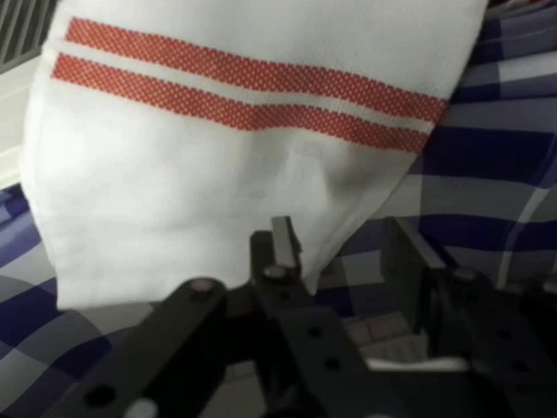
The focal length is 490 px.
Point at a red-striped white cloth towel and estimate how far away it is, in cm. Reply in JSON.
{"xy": [248, 72], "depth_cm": 18.0}
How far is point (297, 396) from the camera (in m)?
0.089
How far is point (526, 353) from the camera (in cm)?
9.2
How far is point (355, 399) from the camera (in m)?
0.078
